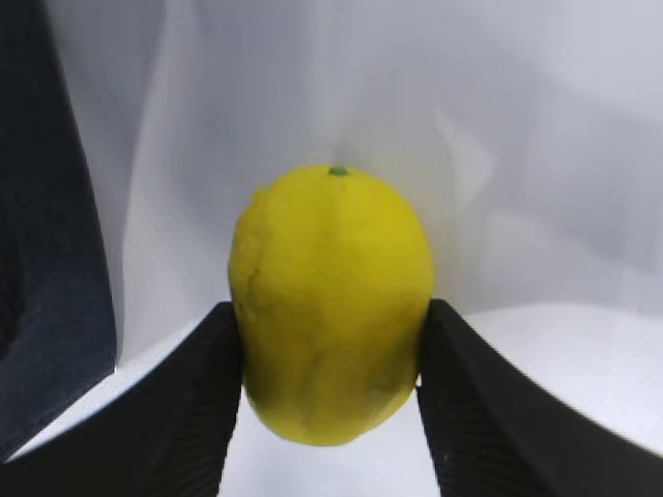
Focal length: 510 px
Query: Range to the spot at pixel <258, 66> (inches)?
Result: 5.7in
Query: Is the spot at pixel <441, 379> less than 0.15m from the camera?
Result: yes
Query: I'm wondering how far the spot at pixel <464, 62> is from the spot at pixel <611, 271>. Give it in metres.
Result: 0.058m
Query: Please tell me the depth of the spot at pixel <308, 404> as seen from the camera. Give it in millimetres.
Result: 108mm
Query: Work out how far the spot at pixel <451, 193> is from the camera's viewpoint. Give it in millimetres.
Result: 128mm
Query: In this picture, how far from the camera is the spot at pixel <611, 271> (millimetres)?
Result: 116mm
